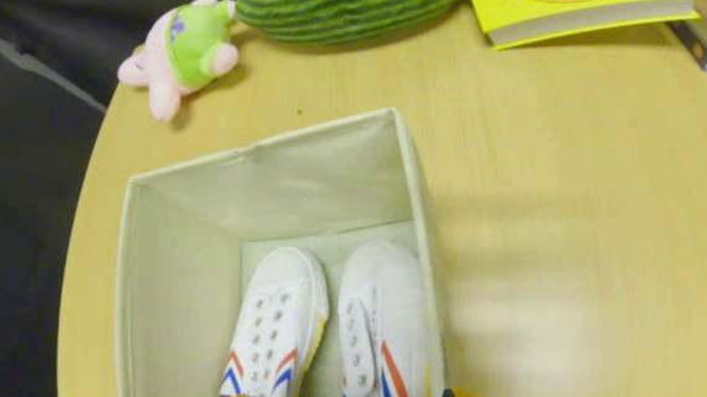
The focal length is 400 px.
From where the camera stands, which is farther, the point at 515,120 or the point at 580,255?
the point at 515,120

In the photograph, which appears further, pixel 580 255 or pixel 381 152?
pixel 580 255

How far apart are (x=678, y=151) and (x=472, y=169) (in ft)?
0.729

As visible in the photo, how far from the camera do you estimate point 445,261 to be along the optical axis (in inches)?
12.44

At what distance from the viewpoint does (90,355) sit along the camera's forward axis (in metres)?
0.398

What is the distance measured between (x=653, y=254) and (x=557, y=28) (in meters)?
0.280

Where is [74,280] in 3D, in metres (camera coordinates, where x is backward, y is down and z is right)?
(-0.457, 0.120, -0.395)

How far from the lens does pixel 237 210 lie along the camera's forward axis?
0.986ft

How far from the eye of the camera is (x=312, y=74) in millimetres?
469

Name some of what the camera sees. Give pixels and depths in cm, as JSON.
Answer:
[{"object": "open storage box", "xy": [187, 200], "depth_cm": 28.2}, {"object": "worktop", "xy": [637, 262], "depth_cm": 26.5}]

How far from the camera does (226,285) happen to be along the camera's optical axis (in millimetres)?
332

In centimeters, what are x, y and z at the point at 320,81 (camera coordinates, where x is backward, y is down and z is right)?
(-45.8, -16.0, -3.8)

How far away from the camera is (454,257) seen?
31.5 centimetres

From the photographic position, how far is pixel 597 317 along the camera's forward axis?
25.7 cm

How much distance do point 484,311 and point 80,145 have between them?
0.984m

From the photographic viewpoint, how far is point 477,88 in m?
0.391

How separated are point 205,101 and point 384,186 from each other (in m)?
0.355

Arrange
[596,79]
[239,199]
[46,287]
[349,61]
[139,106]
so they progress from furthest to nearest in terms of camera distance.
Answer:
1. [46,287]
2. [139,106]
3. [349,61]
4. [596,79]
5. [239,199]
